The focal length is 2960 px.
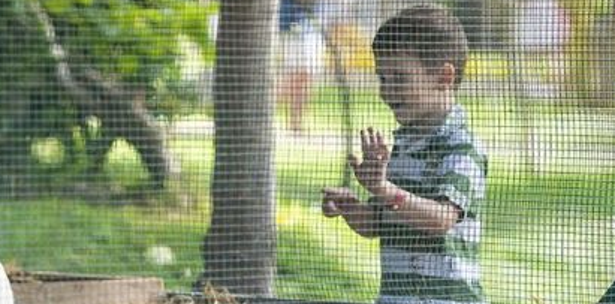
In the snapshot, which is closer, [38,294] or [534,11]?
[534,11]

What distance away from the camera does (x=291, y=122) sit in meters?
8.32

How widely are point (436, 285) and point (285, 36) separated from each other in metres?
1.32

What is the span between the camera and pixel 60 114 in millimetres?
12477

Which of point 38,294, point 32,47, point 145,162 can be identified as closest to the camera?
point 38,294

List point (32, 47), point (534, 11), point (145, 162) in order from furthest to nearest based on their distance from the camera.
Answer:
1. point (32, 47)
2. point (145, 162)
3. point (534, 11)

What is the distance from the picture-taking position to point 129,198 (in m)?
10.9

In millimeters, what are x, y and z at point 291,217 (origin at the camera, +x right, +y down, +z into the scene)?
(-46, 183, 8251)

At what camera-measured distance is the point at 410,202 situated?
7502 millimetres

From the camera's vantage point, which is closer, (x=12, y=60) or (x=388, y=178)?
(x=388, y=178)

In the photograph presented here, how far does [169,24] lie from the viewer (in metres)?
11.4

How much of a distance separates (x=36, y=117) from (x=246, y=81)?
14.6 feet

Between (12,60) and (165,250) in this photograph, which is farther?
(12,60)

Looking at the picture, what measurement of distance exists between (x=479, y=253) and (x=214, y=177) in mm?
1547

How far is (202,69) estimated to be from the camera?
1029cm

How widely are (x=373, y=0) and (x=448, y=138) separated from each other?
406 millimetres

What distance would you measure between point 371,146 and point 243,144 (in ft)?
3.70

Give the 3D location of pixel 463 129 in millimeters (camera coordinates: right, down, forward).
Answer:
(393, -57, 7507)

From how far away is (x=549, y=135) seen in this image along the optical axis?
719 centimetres

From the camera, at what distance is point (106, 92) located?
1171 centimetres

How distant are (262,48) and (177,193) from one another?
1.26m

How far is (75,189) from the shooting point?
11416mm

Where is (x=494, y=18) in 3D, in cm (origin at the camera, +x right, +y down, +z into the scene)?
(46, -33, 727)
